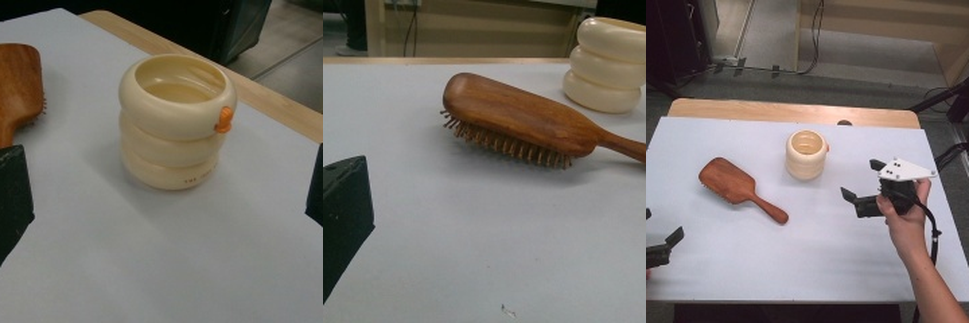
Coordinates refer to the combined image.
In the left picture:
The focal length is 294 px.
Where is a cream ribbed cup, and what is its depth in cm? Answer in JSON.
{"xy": [174, 121], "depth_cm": 22.4}
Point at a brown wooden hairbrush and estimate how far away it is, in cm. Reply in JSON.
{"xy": [2, 84], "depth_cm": 31.5}
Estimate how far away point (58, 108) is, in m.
0.366
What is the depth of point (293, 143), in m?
0.353
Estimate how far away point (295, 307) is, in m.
0.221
